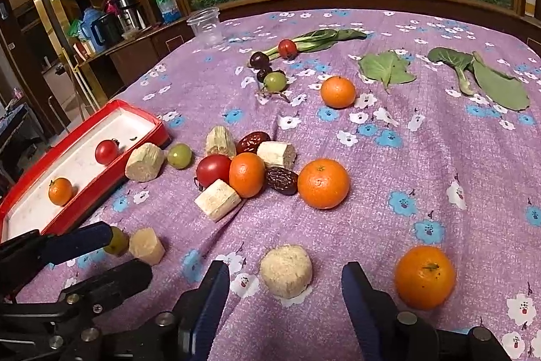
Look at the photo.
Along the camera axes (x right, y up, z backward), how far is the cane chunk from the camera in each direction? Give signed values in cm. [0.1, -4.1, -14.7]
